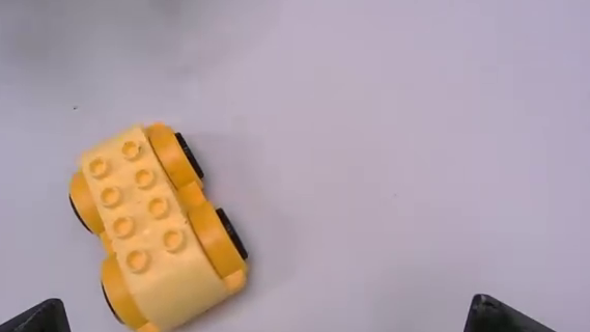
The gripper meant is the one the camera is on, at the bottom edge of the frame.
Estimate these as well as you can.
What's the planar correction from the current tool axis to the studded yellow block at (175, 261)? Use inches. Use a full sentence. To center the studded yellow block at (175, 261) on the tool axis, the gripper moves 1.4 inches to the left and 1.2 inches down.
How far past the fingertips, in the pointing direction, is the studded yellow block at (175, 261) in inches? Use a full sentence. The along-axis distance from the fingertips to the studded yellow block at (175, 261) works out to 2.3 inches.
